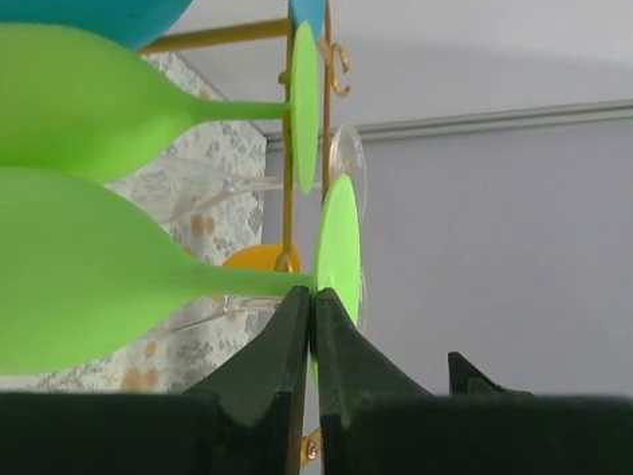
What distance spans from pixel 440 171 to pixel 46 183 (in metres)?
0.938

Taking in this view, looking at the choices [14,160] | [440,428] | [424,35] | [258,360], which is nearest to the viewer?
[440,428]

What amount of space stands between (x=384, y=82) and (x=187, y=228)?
408 millimetres

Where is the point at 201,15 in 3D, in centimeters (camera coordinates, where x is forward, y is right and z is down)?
(70.3, -15.5, -30.1)

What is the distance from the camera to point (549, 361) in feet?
2.943

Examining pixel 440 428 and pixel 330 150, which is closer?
pixel 440 428

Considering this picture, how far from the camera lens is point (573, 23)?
0.703 metres

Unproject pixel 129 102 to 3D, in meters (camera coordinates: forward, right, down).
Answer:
(0.180, -0.065, -0.047)

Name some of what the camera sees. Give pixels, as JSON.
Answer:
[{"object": "green glass", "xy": [39, 102]}]

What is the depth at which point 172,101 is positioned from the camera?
191mm

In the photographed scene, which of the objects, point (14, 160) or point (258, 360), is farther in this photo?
point (14, 160)

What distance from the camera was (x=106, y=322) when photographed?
0.143m

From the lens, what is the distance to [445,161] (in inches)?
40.11

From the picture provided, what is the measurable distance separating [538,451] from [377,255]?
100.0 cm

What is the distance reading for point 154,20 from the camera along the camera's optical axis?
25.1 cm

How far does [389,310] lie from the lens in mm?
999

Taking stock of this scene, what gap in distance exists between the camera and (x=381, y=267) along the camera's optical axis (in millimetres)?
1020

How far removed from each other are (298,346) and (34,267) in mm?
77
